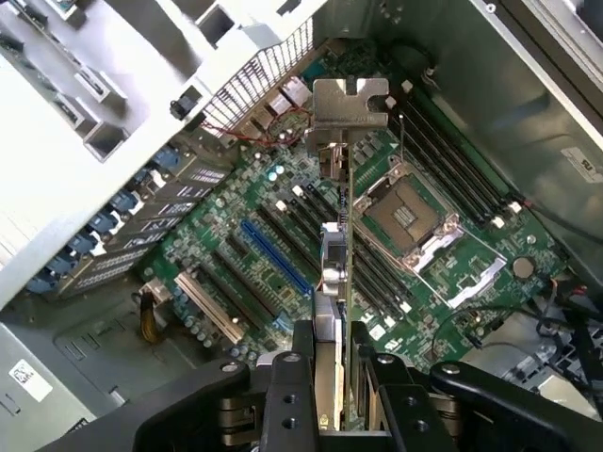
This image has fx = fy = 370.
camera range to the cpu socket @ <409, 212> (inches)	13.8
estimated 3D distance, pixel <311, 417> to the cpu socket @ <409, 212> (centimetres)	29.6
